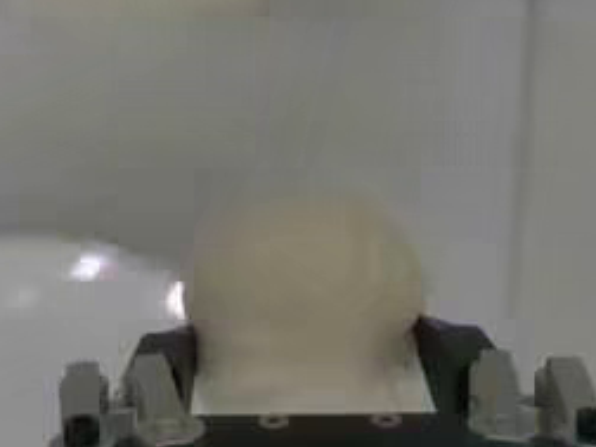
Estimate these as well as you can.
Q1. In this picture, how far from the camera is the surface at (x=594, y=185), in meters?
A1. 0.579 m.

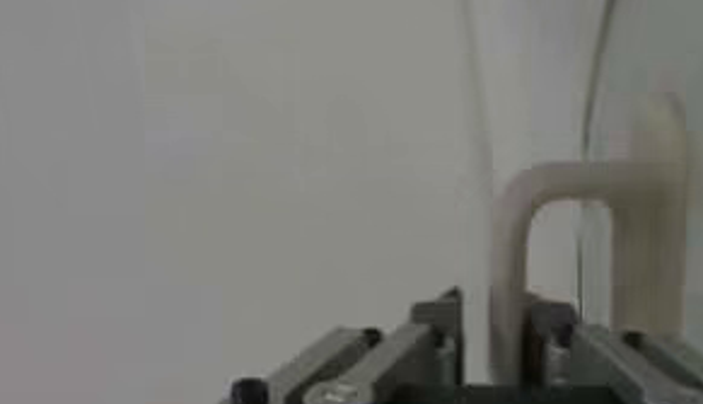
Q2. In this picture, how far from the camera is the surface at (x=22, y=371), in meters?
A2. 0.573 m.

